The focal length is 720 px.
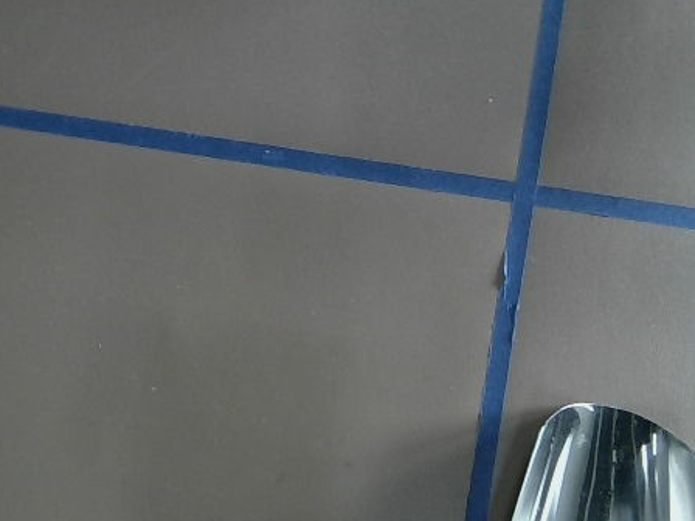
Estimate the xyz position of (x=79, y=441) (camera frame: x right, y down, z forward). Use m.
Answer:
(-0.125, 0.085, 0.335)

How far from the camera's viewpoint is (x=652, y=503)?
0.307m

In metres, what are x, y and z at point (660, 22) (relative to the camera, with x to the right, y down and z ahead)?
(0.148, -0.113, 0.342)

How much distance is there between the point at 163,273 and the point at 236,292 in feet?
0.117

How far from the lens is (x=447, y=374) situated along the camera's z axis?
1.086ft

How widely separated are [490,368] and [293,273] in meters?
0.102

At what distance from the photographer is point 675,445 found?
31.2 cm

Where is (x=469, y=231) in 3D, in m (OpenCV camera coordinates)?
(0.057, -0.013, 0.337)

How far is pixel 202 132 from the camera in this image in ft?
1.138

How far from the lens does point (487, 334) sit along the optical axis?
1.089ft

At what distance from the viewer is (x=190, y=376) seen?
0.336m

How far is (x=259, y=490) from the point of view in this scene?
1.082ft

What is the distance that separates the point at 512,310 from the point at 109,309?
0.622ft

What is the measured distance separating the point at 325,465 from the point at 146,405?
0.088m

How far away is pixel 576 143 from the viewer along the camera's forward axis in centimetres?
33.8

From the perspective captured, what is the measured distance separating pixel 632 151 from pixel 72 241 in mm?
268

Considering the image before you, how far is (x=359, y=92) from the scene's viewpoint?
34.5 cm

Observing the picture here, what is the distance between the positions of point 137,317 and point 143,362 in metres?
0.021
